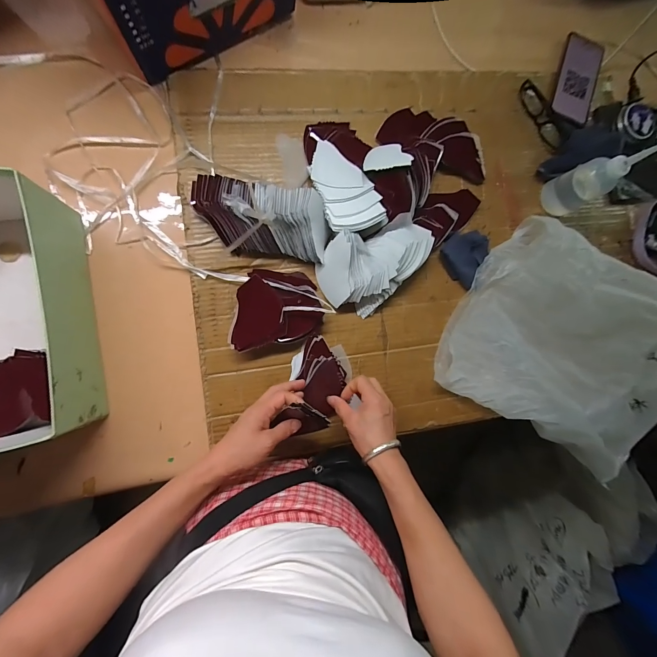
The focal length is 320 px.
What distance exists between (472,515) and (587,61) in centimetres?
134.7

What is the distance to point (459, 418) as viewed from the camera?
21.01 inches

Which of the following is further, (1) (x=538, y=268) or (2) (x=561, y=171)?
(2) (x=561, y=171)

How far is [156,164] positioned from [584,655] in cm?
230.9

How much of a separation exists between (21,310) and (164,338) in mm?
192

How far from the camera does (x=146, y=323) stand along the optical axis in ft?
1.562

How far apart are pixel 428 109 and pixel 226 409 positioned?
1.976ft

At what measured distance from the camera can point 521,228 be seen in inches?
22.10

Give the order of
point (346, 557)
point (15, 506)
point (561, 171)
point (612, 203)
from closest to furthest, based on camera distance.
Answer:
point (346, 557)
point (15, 506)
point (561, 171)
point (612, 203)

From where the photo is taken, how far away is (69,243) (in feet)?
1.352

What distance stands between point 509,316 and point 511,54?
52.4 centimetres

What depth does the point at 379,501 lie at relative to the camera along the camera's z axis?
15.92 inches

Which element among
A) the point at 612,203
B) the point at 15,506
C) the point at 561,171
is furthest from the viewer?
the point at 612,203

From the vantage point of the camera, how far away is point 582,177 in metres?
0.514

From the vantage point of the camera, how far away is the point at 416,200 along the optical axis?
49.2cm

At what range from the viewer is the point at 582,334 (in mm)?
544

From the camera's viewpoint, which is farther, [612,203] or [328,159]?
[612,203]

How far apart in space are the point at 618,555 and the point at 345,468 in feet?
4.696

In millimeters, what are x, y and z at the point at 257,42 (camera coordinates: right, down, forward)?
(-113, -456, 507)

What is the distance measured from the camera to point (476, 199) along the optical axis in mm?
547

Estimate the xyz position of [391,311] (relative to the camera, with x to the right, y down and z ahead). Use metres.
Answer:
(0.104, -0.027, 0.527)

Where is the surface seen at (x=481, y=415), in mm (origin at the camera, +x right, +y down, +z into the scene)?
(256, 146, 533)

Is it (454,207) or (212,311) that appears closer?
(212,311)
